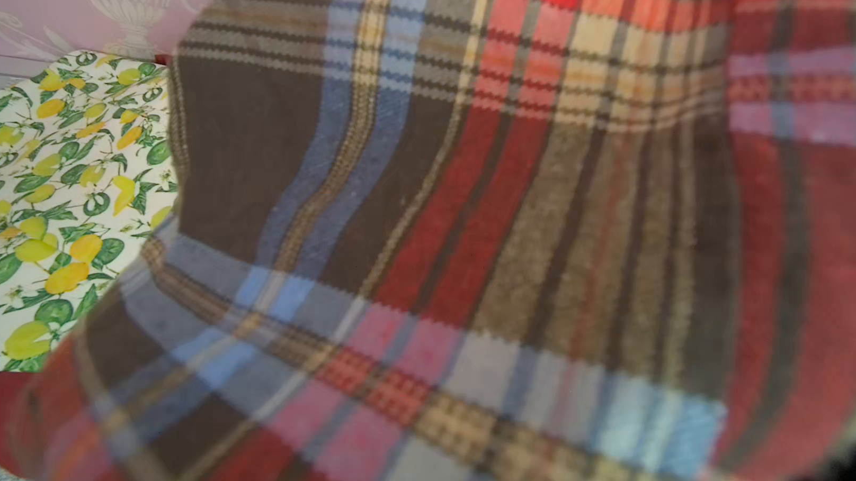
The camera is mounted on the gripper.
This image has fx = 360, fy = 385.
(1) How far is the lemon-print cloth at (x=41, y=210) in front of your fingers, counting only the gripper's forward direction? Tell me briefly.
Solution: 0.18m along the approach axis.
(2) Tell me the sideways offset of the lemon-print cloth at (x=41, y=210) relative to the end effector. Tell me briefly.
Solution: About 0.31m left.
